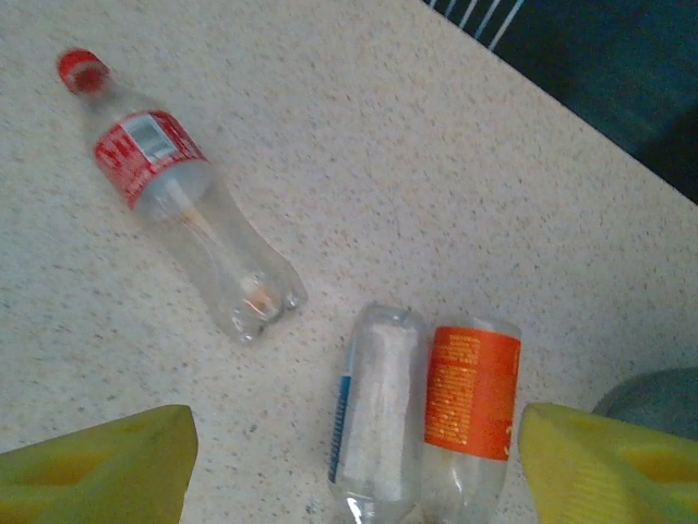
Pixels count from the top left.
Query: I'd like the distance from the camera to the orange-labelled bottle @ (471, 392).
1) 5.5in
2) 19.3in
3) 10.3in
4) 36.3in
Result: 3) 10.3in
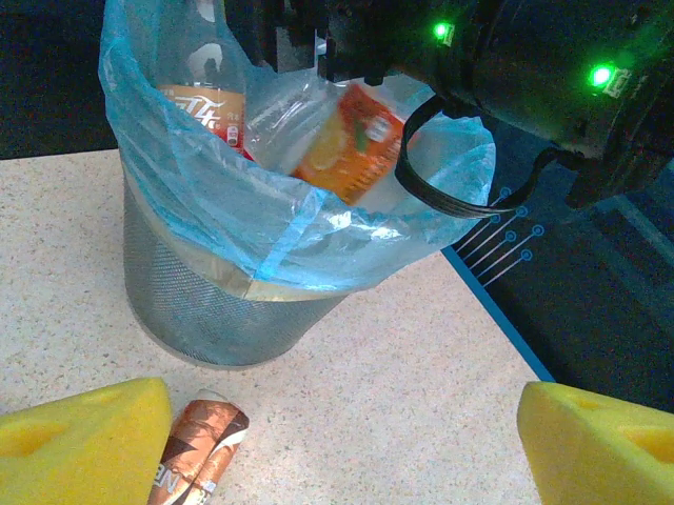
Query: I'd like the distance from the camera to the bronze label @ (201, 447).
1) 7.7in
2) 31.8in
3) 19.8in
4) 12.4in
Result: 4) 12.4in
